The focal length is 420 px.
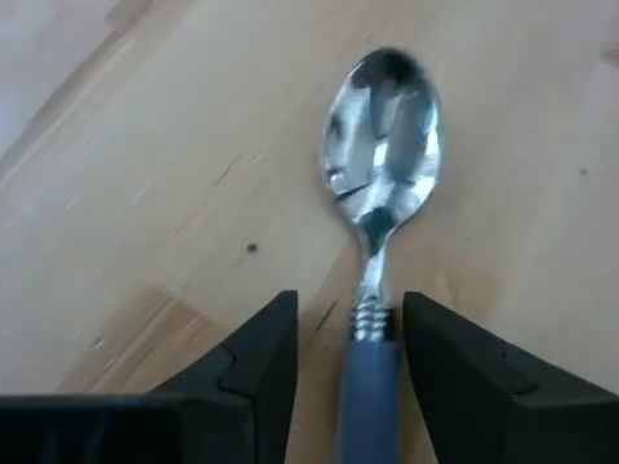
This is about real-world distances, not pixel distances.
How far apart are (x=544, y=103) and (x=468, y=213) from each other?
0.050 meters

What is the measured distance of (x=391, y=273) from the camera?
116 mm

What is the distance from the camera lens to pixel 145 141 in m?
0.127

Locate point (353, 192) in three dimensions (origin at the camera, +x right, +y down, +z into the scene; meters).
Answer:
(0.012, -0.011, 0.113)

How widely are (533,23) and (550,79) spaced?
24 mm

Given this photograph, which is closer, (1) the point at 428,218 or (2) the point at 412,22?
(1) the point at 428,218

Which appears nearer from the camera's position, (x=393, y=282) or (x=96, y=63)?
(x=393, y=282)

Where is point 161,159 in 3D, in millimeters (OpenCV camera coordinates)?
(-44, -22, 126)

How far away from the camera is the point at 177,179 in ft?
0.406

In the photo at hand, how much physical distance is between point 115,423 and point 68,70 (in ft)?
0.445

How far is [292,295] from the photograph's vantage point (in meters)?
0.102

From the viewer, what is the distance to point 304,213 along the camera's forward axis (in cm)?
12.1

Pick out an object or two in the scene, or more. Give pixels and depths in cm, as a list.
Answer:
- shiny bowl (382, 129): 11.4 cm
- blue-grey handle (369, 386): 9.8 cm

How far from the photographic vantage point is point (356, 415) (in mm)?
97

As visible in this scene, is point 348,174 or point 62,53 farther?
point 62,53

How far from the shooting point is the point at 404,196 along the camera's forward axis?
0.112m

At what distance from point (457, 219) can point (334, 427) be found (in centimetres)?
6.7

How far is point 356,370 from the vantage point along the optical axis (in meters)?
0.099
